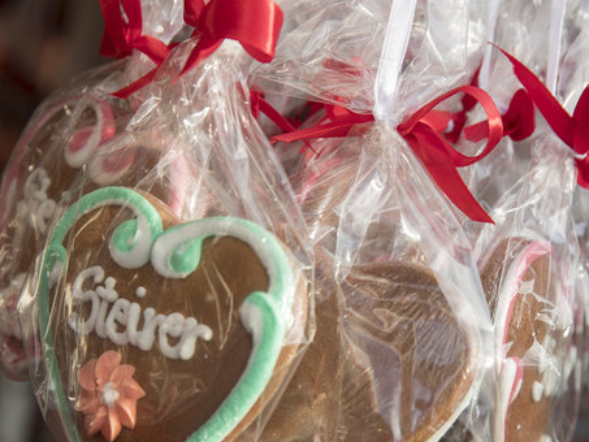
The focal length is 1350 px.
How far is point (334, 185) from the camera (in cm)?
54.1
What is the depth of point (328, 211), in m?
0.534
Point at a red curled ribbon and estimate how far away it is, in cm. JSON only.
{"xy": [423, 142], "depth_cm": 53.5}
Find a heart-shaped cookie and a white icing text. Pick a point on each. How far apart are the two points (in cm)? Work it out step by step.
Heart-shaped cookie: at (161, 338), depth ~ 48.9 cm
White icing text: at (129, 317), depth ~ 49.4 cm
Difference in the image plane ~ 1.5 cm
Depth difference = 49.4 - 48.9 = 0.5 cm
Distance = sqrt(difference in the image plane**2 + depth difference**2) = sqrt(1.5**2 + 0.5**2) = 1.6 cm
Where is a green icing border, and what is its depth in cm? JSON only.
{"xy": [181, 263], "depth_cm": 49.1}
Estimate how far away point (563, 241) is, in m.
0.580
